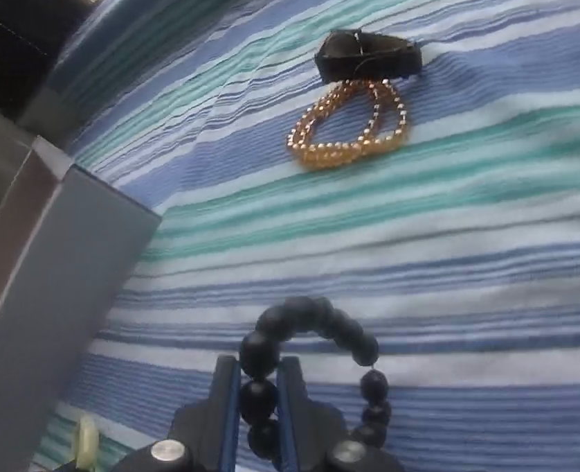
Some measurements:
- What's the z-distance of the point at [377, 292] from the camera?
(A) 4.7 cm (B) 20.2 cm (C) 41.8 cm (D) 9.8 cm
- (B)
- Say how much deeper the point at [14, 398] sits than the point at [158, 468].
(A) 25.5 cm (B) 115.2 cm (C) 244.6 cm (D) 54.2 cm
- (A)
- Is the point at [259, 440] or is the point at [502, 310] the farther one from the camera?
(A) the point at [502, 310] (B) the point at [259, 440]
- (A)
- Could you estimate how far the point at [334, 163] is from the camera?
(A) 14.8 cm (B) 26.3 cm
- (B)
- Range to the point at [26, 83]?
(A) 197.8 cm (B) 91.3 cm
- (B)
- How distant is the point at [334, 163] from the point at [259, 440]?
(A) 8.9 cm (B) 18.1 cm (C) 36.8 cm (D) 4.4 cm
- (B)
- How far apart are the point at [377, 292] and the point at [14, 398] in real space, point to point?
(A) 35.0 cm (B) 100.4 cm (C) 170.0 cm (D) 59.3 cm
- (A)
